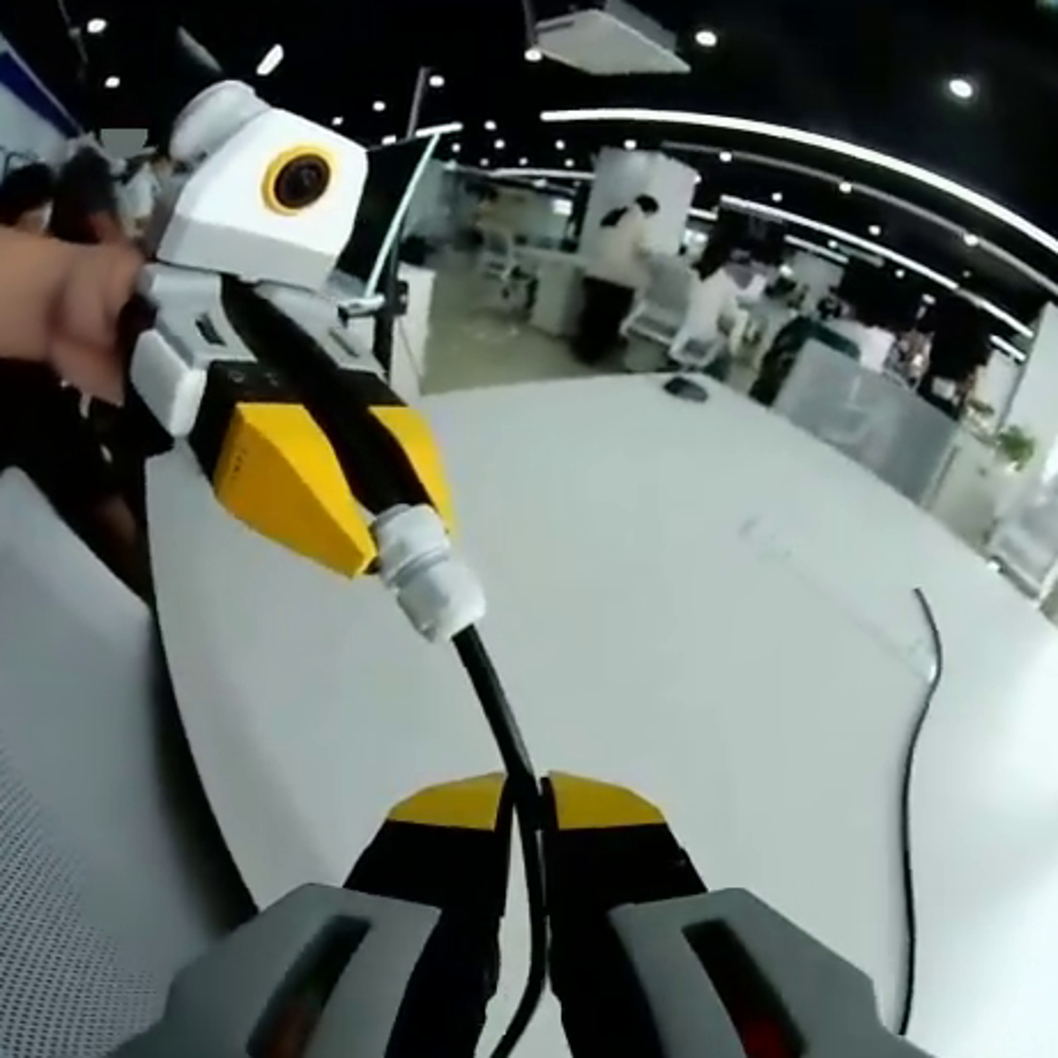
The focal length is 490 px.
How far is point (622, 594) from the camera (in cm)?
40.7
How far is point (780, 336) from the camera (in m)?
2.257
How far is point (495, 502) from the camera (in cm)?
48.8
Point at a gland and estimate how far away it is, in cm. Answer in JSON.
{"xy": [424, 571], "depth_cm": 11.0}
